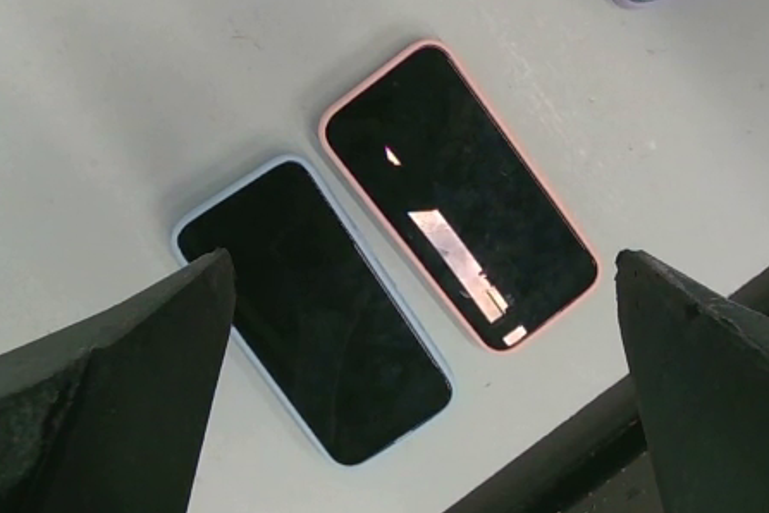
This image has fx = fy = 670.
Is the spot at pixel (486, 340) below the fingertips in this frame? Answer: Yes.
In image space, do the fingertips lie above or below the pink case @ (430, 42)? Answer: Below.
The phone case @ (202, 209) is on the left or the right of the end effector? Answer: Left.
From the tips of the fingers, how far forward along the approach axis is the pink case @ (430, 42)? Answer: Roughly 17.2 centimeters.
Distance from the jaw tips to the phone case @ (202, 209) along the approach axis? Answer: Roughly 11.1 centimeters.
